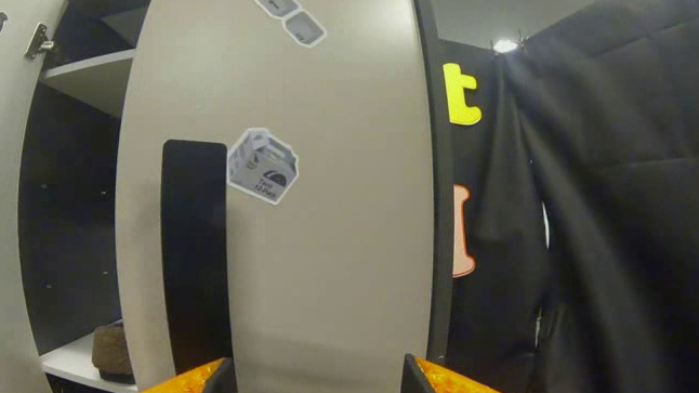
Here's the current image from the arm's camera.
<question>Between the surface at column 509, row 66 and the surface at column 58, row 144, how far is it (mm)?</question>
<answer>Approx. 1394 millimeters.</answer>
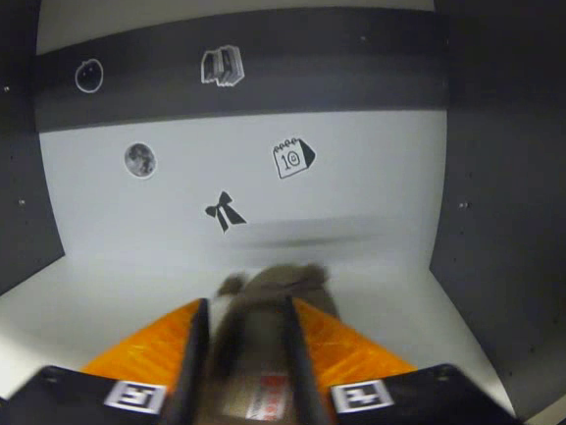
<question>Between the surface at column 368, row 286 and the surface at column 63, row 208, how far is it (mm)?</question>
<answer>Approx. 403 millimeters.</answer>
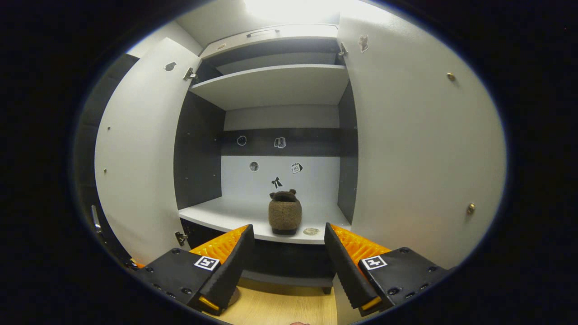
<question>Between the surface at column 235, row 86 and the surface at column 289, row 236, how far is it (mm)?</question>
<answer>Approx. 498 millimeters.</answer>
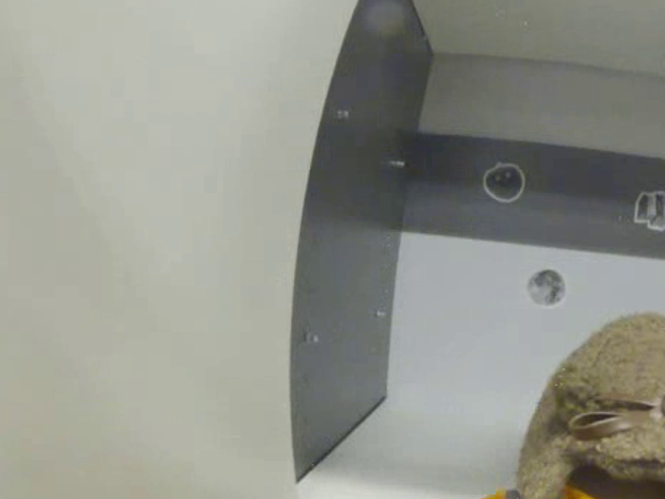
<question>Between the surface at column 438, row 241 and the surface at column 517, row 203, how far is it (mm)?</question>
<answer>Approx. 99 millimeters.</answer>
